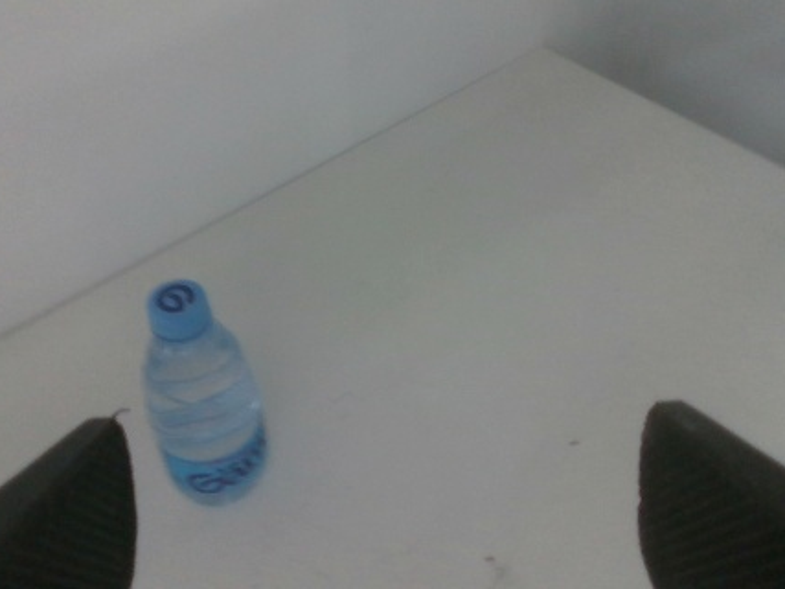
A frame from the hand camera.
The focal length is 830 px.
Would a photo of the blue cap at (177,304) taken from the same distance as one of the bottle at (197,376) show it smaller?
yes
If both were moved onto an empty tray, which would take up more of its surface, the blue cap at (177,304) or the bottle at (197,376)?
the bottle
